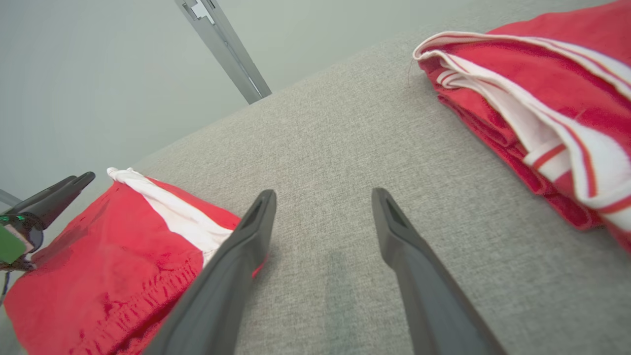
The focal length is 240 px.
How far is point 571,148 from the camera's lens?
0.304 feet

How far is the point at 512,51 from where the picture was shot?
14.6cm

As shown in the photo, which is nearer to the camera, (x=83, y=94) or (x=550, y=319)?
(x=550, y=319)

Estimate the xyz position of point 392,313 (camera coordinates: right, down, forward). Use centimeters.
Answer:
(3.5, 6.2, 10.9)

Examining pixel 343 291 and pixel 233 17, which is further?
pixel 233 17

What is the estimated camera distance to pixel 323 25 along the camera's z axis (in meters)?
0.544

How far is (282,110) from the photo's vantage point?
275 millimetres

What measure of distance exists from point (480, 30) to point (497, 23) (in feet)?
0.055

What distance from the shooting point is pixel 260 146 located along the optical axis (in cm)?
23.7

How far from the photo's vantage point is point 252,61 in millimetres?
593

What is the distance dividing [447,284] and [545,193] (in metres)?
0.084

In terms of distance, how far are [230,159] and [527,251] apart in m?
0.233

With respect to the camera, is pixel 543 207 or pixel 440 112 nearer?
pixel 543 207

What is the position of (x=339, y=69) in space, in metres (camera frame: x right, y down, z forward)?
(0.030, -0.126, 0.285)

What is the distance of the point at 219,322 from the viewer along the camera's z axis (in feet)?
0.199

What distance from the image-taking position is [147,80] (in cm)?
57.5

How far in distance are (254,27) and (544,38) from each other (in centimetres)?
54.3
